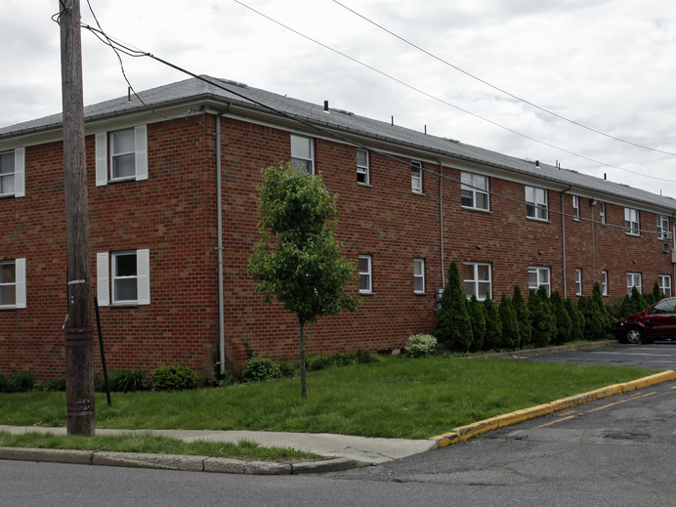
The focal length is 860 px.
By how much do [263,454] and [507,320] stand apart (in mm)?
16744

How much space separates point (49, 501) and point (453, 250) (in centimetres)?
1860

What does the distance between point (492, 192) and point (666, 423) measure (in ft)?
53.5

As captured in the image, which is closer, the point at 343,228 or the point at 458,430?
the point at 458,430

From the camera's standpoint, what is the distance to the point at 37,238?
21.5m

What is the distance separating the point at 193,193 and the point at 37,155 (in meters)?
5.56

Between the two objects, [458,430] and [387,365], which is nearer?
[458,430]

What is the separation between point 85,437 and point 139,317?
7.06 m

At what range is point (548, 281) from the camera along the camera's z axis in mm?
30331

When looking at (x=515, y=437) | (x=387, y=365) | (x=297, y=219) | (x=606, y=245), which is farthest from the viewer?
(x=606, y=245)

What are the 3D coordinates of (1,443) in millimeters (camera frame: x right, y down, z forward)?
(-4708, 2671, 12299)

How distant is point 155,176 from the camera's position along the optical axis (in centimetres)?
1916

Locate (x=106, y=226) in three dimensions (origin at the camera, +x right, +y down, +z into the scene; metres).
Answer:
(-5.26, -0.62, 19.96)

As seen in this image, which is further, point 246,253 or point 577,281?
point 577,281

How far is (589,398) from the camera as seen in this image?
584 inches

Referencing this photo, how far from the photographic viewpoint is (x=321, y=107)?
27307 mm

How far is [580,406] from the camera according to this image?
14.2 meters

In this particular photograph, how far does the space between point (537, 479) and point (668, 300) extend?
23702 millimetres

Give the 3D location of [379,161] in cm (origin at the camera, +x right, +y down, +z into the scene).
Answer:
(112, -246, 2309)

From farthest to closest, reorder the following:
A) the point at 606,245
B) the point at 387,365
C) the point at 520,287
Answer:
1. the point at 606,245
2. the point at 520,287
3. the point at 387,365

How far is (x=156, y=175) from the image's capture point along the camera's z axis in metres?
19.1

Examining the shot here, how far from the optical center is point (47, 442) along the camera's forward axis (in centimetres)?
1205

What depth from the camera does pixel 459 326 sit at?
2385 centimetres
